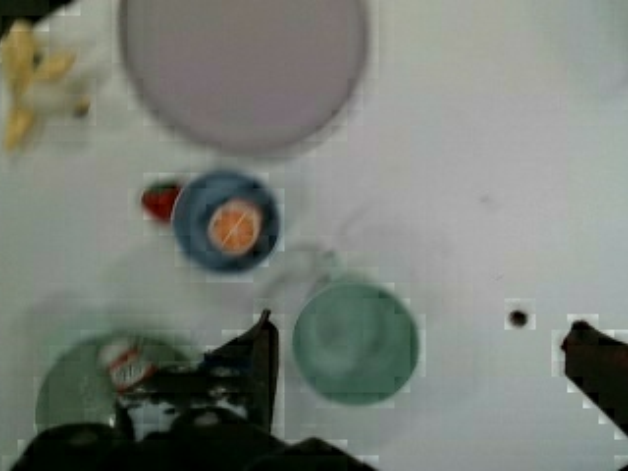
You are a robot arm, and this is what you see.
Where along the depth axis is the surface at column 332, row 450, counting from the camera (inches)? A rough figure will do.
3 inches
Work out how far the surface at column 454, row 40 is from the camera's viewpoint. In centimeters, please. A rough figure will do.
62 centimeters
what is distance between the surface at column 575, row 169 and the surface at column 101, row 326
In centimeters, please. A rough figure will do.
51 centimeters
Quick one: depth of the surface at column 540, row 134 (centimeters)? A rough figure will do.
63 centimeters
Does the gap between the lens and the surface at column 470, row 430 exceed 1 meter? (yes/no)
No
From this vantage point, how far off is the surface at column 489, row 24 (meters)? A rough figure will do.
0.62 meters
